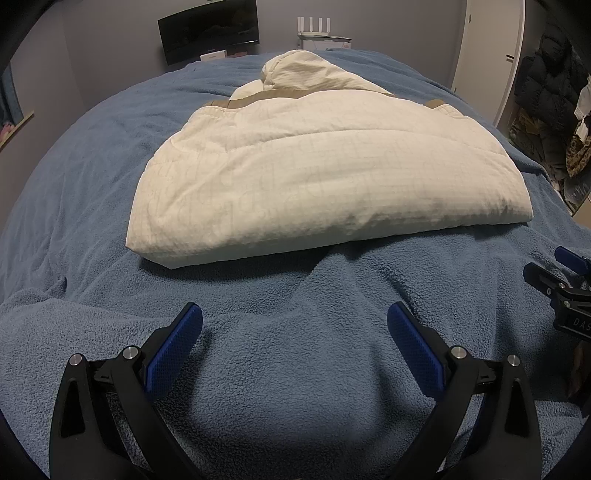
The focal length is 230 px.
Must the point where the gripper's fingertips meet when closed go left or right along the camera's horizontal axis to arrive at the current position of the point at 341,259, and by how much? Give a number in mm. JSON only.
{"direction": "right", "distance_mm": 40}

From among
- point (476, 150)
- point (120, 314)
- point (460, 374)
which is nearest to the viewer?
point (460, 374)

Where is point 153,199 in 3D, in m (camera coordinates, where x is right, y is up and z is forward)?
(-0.136, 0.040, 0.182)

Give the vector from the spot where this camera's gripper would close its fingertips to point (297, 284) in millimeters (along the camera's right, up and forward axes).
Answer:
(1, -3, 67)

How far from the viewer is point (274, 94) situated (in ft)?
0.992

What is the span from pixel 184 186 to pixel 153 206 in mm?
37

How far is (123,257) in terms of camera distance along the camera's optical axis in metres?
0.206

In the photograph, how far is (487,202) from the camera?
189mm

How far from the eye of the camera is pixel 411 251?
0.188 m

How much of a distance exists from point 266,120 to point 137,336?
0.823ft

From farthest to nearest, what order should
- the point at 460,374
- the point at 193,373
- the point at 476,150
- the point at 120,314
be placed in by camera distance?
the point at 476,150 > the point at 120,314 > the point at 193,373 > the point at 460,374

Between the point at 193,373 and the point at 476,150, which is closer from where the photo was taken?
the point at 193,373

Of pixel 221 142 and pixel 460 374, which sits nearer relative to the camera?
pixel 460 374

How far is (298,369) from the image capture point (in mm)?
121

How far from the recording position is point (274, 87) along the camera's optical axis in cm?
31.4

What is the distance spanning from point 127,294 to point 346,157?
25.2 centimetres

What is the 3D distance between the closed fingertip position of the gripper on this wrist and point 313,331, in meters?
0.032

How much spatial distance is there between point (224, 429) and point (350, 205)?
0.590 feet

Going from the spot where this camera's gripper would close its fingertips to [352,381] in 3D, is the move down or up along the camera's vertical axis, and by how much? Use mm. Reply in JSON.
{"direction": "down", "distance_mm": 52}

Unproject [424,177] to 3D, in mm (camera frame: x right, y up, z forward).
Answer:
(121, 61, 183)

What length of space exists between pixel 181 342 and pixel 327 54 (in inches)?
40.95

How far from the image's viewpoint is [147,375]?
0.055 m

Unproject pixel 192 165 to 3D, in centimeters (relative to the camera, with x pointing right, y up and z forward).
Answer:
(-10.2, 7.5, 19.8)

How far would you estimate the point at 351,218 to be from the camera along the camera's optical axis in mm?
179

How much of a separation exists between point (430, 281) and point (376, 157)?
0.396ft

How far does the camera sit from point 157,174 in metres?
0.193
